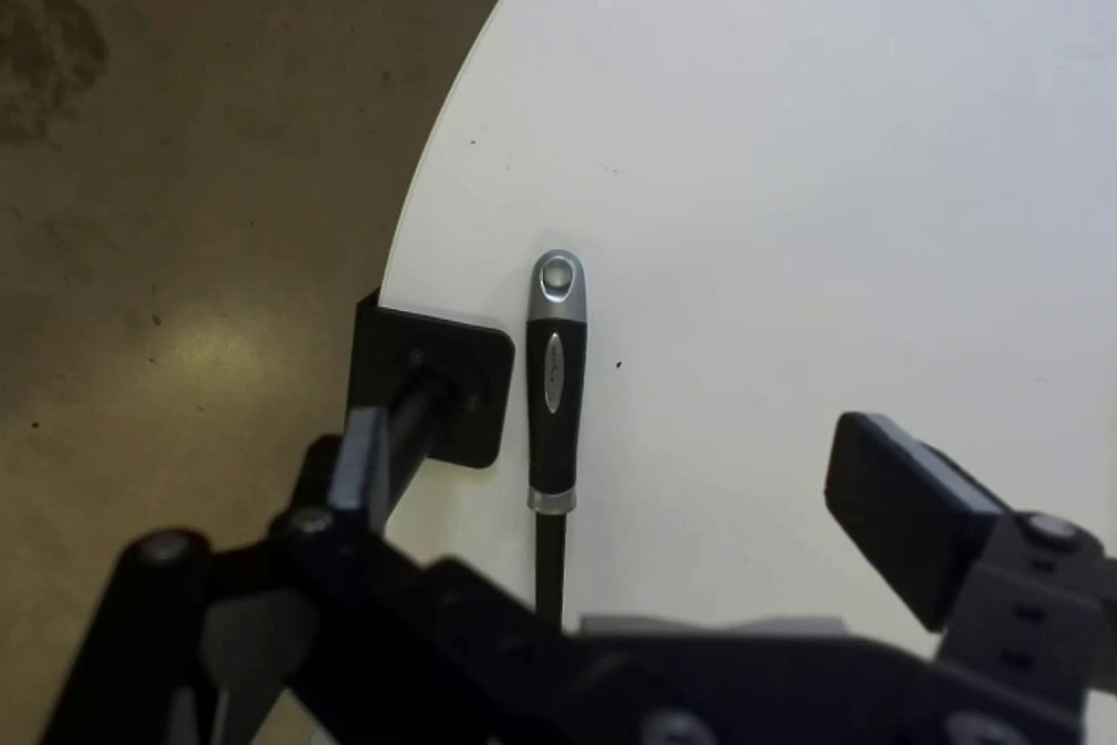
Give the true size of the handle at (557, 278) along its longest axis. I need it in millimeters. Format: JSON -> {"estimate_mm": 130}
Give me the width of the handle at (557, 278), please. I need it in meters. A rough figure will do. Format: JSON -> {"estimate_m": 0.03}
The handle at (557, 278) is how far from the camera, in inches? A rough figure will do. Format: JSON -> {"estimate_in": 15}
